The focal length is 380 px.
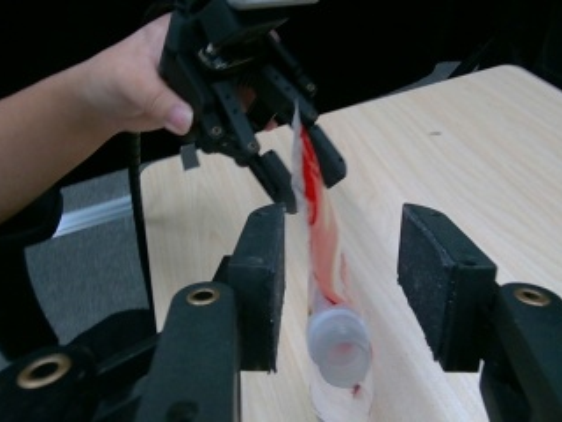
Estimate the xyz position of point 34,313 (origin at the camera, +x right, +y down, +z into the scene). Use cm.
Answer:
(-28.2, 11.8, 45.9)

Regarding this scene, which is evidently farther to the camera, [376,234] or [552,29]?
[552,29]

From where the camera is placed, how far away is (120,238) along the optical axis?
1231 mm

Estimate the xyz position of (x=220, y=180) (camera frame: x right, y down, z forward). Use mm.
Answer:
(-73, -37, 473)

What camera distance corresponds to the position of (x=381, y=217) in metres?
0.401

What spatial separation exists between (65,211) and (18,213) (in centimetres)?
104.4

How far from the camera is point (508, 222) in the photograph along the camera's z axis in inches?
14.71

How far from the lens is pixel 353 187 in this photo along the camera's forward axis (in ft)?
1.435

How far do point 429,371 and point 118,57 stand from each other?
31.7cm

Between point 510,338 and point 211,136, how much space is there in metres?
0.195

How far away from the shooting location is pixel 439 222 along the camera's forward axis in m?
0.088

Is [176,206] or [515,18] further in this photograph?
[515,18]

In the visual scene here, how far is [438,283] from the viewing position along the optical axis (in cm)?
7.6

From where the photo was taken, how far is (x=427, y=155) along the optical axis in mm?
458

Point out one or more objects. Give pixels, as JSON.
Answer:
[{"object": "white spout", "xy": [339, 341]}]

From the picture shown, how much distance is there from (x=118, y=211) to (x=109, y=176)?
202mm

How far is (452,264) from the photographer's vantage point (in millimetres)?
71

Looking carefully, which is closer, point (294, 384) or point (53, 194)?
point (294, 384)
